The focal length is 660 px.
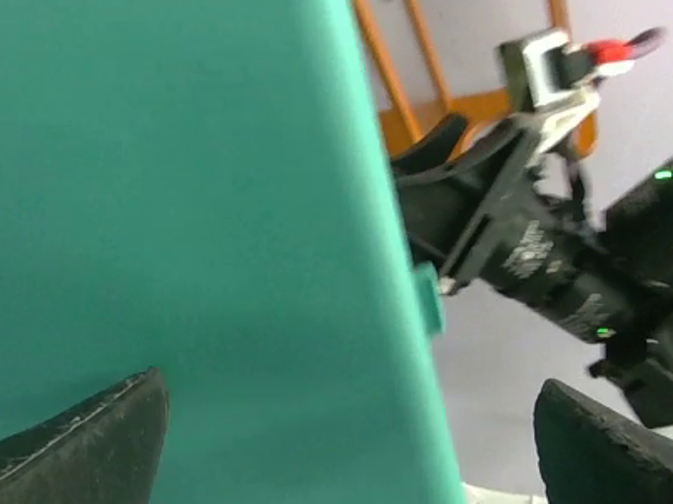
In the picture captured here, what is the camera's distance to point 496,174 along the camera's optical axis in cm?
32.7

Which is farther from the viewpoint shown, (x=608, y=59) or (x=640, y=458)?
(x=608, y=59)

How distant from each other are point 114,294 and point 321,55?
0.064 metres

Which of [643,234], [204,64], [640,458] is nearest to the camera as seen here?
[640,458]

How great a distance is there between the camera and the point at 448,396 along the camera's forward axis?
90.3cm

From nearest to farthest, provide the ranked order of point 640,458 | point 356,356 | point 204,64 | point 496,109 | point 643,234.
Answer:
point 640,458
point 204,64
point 356,356
point 643,234
point 496,109

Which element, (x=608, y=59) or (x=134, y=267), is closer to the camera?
(x=134, y=267)

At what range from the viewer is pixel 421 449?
157 mm

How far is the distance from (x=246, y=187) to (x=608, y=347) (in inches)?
12.82

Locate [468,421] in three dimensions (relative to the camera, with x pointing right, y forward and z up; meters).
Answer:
(0.185, 0.900, -0.238)

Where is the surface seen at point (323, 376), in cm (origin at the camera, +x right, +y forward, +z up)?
(-0.3, 14.8, -2.8)

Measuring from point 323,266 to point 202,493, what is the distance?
66 mm

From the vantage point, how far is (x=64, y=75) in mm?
122

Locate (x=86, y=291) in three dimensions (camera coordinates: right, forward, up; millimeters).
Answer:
(-52, 137, -8)

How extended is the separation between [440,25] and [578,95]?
0.463 meters

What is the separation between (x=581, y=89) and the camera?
35.7cm

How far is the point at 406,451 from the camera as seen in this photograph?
0.514 feet

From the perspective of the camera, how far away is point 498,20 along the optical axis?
760mm

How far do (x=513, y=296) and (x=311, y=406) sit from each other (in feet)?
0.838

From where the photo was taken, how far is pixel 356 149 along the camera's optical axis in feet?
0.434

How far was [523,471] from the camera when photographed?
881 millimetres

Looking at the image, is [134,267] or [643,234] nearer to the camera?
[134,267]

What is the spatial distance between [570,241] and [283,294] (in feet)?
0.892
